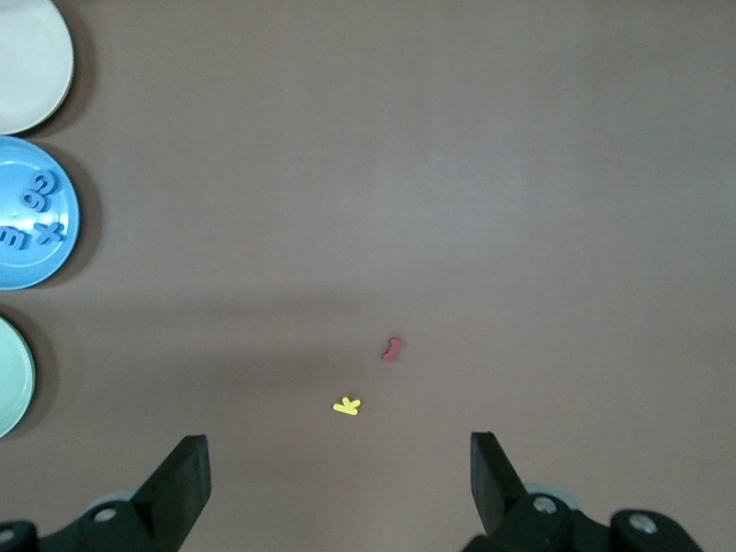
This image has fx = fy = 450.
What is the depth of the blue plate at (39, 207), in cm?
58.4
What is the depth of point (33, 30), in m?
0.574
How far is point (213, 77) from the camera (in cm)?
58.4
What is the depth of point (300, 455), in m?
0.622
